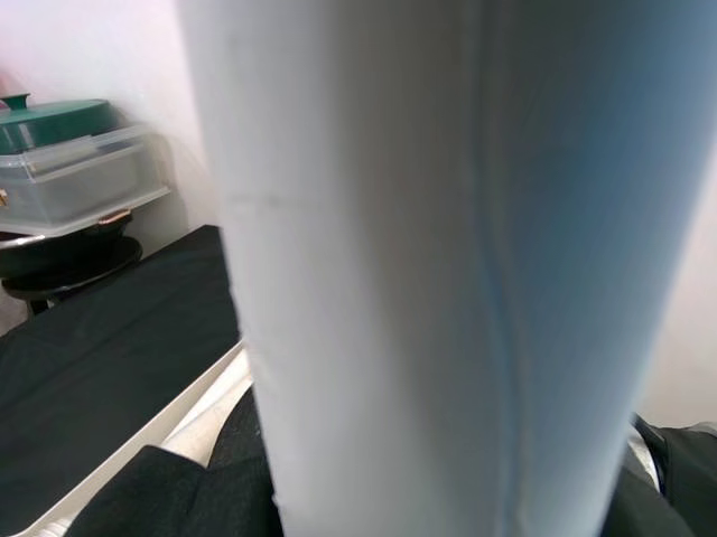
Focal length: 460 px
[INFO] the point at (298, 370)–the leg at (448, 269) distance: 1.1 inches
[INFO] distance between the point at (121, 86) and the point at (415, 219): 36.9 inches
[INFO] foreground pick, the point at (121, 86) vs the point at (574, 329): the point at (574, 329)
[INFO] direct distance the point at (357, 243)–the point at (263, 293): 1.3 inches
